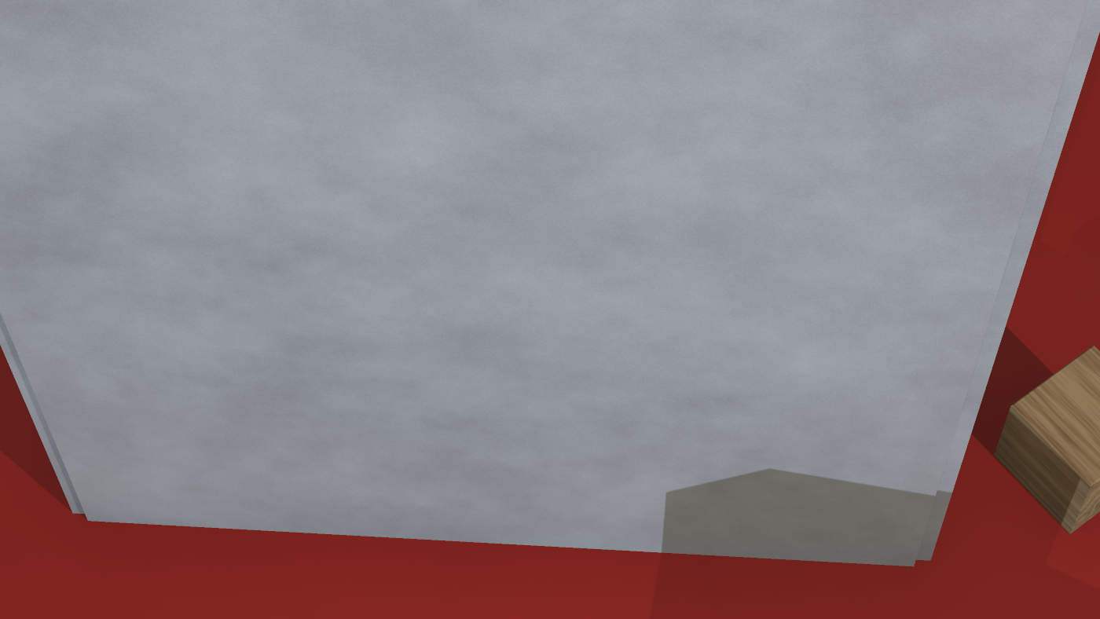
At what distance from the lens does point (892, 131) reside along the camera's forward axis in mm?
792

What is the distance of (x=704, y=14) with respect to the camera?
74.3cm

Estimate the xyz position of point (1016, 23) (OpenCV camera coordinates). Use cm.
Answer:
(14.7, -9.0, 73.7)

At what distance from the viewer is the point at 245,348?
95.3 centimetres

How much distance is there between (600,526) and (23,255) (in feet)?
1.023

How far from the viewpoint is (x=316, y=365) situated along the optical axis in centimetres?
96.2

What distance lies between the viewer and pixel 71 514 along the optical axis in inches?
43.76

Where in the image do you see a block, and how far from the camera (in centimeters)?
[1058,441], 106.8 centimeters

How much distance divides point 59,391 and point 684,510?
28.2 centimetres

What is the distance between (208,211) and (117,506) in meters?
0.273

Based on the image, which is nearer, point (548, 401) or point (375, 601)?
point (548, 401)

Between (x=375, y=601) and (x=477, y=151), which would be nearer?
(x=477, y=151)

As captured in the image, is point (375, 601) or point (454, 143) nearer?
point (454, 143)

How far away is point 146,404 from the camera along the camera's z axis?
39.45 inches

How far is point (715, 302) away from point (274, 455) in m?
0.241

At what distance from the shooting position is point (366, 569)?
3.595 feet

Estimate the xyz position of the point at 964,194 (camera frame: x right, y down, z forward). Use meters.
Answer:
(0.145, -0.040, 0.822)

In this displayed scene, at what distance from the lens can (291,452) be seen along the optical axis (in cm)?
103.2
